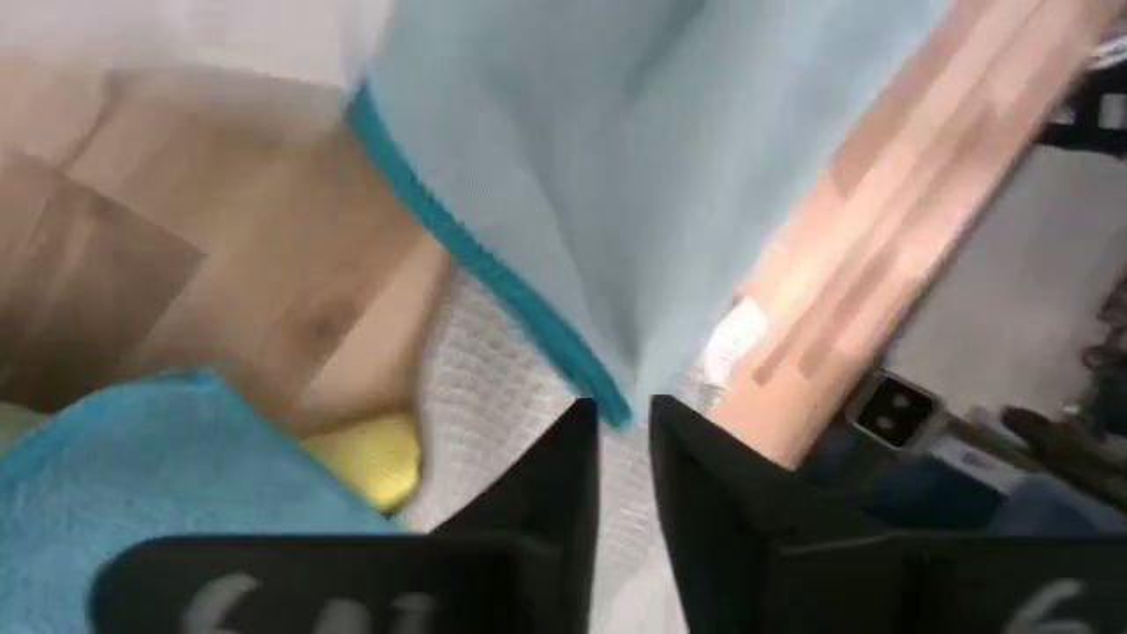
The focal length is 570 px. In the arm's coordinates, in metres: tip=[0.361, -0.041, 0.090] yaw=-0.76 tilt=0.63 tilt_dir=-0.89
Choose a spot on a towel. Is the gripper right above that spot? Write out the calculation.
Towel: at (159, 460)
Going straight down, the gripper lands at: (421, 279)
Gap right in the picture ≈ -0.077 m
Gap up in the picture ≈ -0.018 m
Picture right, in the arm's axes = (cos(yaw), sin(yaw)) = (cos(-0.76), sin(-0.76)) = (0.725, -0.689)
Picture up, in the arm's axes = (-sin(yaw), cos(yaw)) = (0.689, 0.725)
Move = gap right × picture right + gap up × picture up = -0.077 × (0.725, -0.689) + (-0.018) × (0.689, 0.725) = (-0.068, 0.040) m
Goal = tip + move = (0.361, -0.041) + (-0.068, 0.040) = (0.293, -0.001) m
Distance to move = √((-0.068)² + 0.040²) = 0.079 m
Lined up (within 0.02 m)? 0.079 ≥ 0.02, so no
